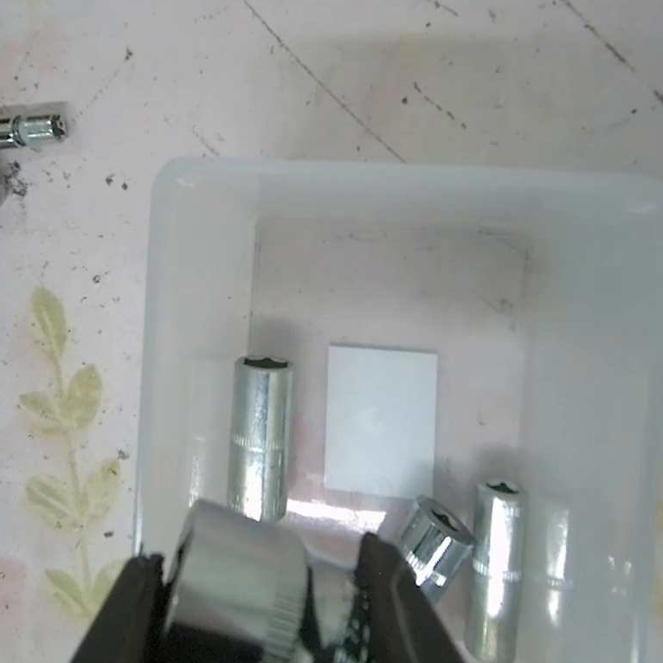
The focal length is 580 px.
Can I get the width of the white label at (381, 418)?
I'd put it at 1.4 inches.
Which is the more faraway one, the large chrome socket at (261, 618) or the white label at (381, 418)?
Looks like the white label.
